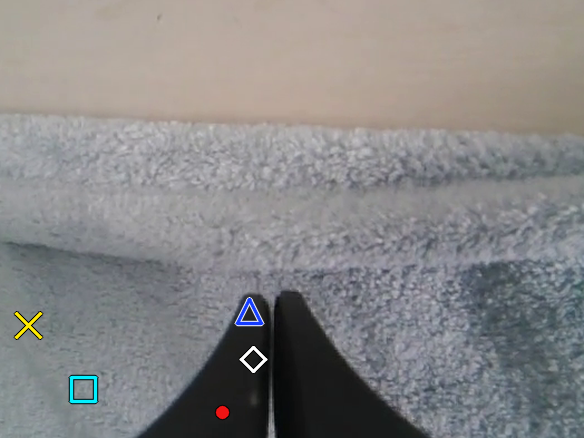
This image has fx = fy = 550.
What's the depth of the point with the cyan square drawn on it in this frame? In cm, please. 19.8
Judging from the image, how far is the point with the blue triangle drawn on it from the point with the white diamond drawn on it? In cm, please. 1.7
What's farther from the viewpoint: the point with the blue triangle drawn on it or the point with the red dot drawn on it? point with the blue triangle drawn on it
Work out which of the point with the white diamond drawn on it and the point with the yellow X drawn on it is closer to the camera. point with the white diamond drawn on it
